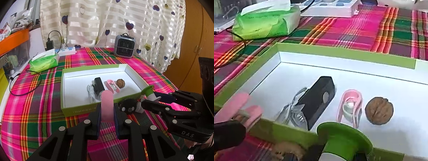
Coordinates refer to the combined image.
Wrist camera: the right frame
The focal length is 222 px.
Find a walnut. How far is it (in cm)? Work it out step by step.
Position in the image: (379, 110)
Edges: (369, 100), (389, 120)
Size in pixels = √((389 - 369)² + (120 - 100)²) = 28 px
Actual size ≈ 2.9 cm
Depth = focal length × actual size / size in pixels = 222 × 2.9 / 28 = 23.0 cm
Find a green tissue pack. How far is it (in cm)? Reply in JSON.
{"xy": [268, 21], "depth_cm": 42.1}
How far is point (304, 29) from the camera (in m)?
0.44
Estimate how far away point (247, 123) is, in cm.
15.3
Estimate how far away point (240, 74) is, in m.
0.26
